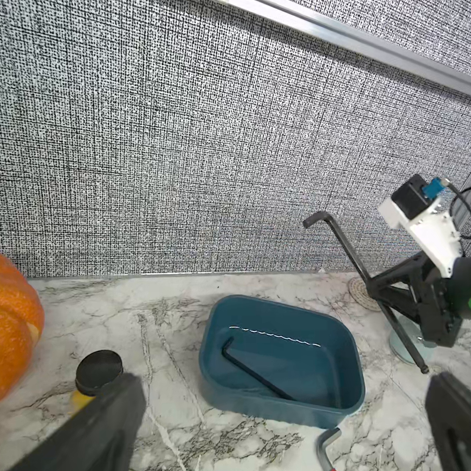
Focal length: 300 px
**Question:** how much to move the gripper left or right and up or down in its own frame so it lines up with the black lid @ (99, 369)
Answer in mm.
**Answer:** left: 188 mm, down: 186 mm

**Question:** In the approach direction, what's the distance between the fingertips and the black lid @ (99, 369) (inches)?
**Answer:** 5.9 in

